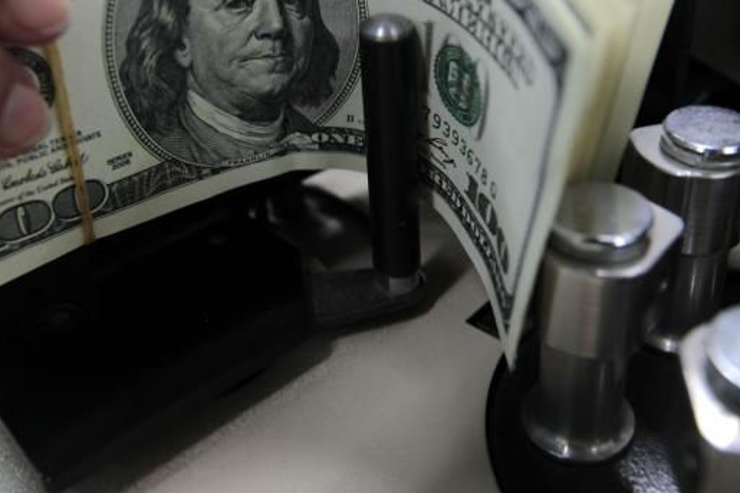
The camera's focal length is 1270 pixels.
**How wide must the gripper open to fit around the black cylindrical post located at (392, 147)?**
0.3 inches

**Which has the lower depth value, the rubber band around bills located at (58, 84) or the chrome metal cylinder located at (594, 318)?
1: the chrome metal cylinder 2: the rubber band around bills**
1

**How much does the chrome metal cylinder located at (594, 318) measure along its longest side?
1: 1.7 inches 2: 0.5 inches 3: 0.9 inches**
1

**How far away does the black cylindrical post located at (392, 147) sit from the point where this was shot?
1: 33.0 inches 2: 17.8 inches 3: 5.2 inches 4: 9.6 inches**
4

